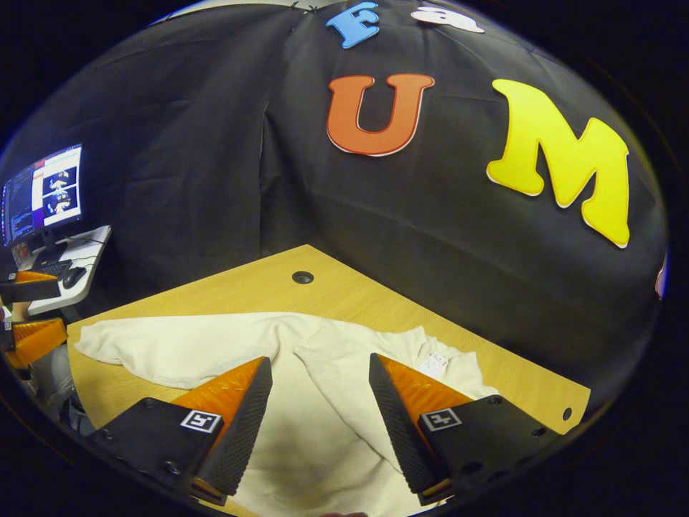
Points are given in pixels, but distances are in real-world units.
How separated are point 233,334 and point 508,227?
0.543 m

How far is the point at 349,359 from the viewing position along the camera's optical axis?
1.118 feet

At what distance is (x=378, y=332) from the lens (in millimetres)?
410

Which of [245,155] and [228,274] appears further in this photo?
[245,155]

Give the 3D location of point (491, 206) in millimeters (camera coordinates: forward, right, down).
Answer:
(367, 283, -113)

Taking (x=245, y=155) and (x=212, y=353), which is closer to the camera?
(x=212, y=353)

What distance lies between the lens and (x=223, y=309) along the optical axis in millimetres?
398

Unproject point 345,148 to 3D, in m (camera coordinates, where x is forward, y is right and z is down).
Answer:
(0.546, 0.009, -0.329)

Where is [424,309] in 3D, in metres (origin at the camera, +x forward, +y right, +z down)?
(0.508, 0.190, 0.132)

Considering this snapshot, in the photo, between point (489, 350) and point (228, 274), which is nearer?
point (489, 350)

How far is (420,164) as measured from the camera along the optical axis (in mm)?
435

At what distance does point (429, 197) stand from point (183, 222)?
78.5 centimetres

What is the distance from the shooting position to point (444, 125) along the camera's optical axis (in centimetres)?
36.7

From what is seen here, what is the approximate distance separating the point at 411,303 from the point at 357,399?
305 millimetres

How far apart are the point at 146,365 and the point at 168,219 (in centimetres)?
64.4

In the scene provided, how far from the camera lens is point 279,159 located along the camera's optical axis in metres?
0.724

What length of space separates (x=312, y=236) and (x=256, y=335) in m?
0.447

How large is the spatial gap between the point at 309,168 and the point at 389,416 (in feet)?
2.294

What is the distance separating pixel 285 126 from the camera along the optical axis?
2.115ft

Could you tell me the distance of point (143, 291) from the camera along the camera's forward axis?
2.548 ft

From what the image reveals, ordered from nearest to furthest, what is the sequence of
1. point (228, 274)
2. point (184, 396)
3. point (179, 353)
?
1. point (184, 396)
2. point (179, 353)
3. point (228, 274)

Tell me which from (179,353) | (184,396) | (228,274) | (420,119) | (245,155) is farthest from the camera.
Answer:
(245,155)

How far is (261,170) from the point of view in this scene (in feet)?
2.487
